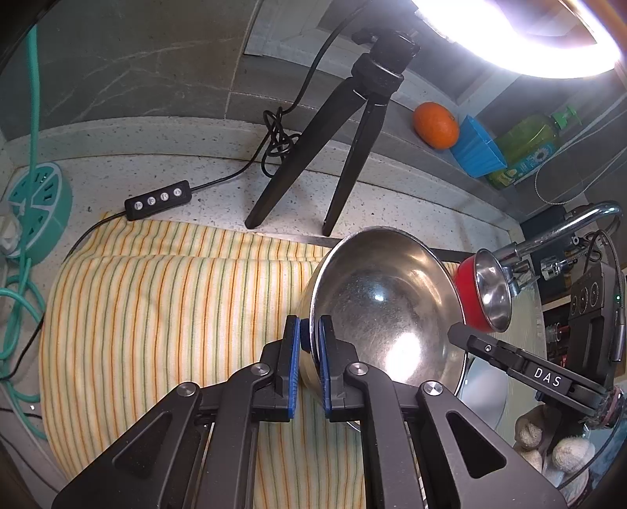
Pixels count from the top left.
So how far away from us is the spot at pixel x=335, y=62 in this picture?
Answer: Roughly 24.9 centimetres
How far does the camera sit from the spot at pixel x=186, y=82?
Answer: Roughly 15.9 centimetres
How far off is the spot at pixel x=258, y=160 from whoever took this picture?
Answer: Roughly 26.2 centimetres
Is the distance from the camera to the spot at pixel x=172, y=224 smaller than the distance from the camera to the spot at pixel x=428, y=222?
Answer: Yes
